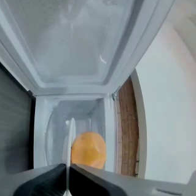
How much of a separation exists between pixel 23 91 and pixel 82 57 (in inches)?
6.91

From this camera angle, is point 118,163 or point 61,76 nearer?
point 61,76

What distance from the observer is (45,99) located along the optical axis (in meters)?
0.247

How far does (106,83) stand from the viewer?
23.8 centimetres

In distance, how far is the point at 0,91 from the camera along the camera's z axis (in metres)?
0.116

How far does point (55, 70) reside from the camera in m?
0.182

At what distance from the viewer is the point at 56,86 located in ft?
0.727

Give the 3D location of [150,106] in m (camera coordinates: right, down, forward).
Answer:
(0.445, 0.051, 0.783)

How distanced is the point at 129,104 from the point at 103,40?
81.3 centimetres

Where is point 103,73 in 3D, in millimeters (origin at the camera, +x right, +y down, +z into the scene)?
(13, -53, 214)

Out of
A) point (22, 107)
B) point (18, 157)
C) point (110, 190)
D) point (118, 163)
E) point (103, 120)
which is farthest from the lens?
point (118, 163)

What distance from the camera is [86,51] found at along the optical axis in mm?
159

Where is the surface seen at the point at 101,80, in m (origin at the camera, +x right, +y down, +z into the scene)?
(0.009, -0.042, 0.231)

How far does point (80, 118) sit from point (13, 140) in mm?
393

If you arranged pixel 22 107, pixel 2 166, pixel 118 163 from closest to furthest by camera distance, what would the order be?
pixel 2 166 < pixel 22 107 < pixel 118 163

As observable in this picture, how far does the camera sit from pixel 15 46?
0.327 ft

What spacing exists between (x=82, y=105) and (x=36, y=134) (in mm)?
249

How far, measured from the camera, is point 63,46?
0.139m

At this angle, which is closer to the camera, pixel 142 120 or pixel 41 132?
pixel 41 132

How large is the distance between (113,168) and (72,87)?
0.250 meters

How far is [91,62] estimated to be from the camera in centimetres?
18.2

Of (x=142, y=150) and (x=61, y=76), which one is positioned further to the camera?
(x=142, y=150)

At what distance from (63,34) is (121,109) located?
0.802m
